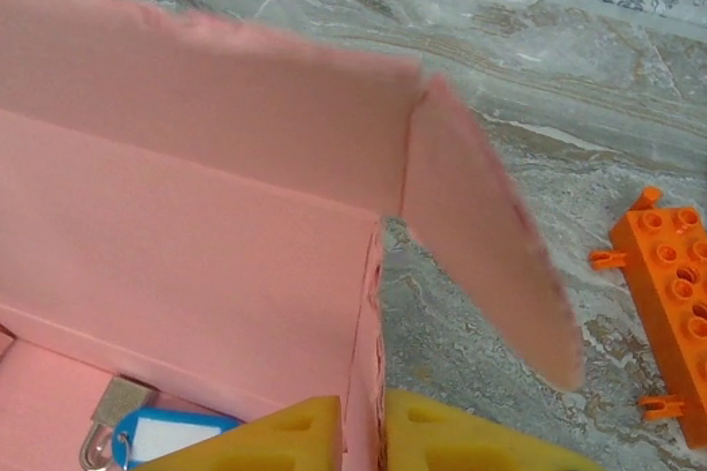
Q: The gripper must shift which way to line up with the orange studded brick, left or right?
[A] left
[B] right
A: B
Q: How far must the jaws travel forward to reach the level of the orange studded brick?
[A] 9.5 cm
[B] 4.8 cm
A: A
